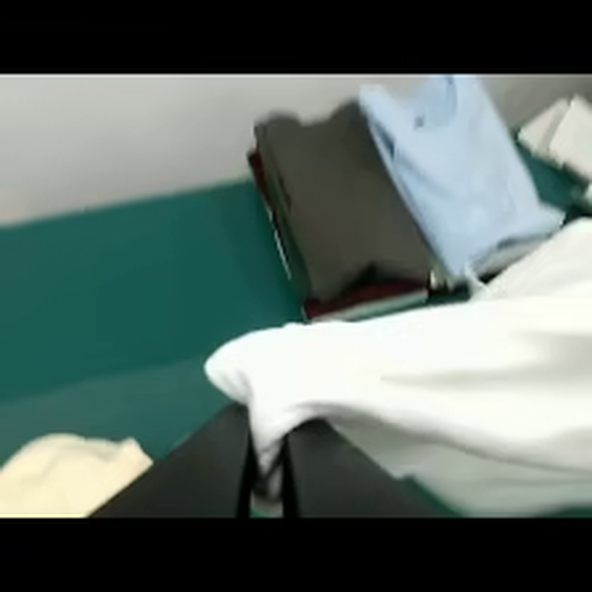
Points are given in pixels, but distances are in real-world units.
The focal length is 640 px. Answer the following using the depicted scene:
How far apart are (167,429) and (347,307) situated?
28.2 cm

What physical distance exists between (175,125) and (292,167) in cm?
21.4

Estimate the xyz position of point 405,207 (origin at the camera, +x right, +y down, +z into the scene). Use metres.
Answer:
(0.183, -0.139, 0.895)

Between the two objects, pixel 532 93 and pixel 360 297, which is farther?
pixel 532 93

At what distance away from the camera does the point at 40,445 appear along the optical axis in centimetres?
70.8

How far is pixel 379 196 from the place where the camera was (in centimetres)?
90.0

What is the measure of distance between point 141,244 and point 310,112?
0.373 meters

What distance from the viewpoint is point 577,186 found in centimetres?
103.6

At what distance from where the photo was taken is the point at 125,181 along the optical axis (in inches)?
41.58

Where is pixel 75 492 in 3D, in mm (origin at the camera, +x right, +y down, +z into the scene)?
(-206, 192, 651)

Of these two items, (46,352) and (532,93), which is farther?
(532,93)

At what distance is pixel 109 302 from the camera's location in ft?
2.873

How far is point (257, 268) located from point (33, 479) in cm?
41.6

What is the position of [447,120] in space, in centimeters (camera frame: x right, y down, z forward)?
(25.1, -27.2, 92.5)

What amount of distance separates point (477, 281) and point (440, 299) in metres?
0.056

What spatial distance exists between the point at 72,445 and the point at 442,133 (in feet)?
2.136

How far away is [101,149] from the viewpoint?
998mm

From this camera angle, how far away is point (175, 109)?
3.242 feet

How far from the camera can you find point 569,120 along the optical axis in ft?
3.445

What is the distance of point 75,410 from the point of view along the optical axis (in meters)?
0.764

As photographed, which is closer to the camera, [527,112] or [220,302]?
[220,302]
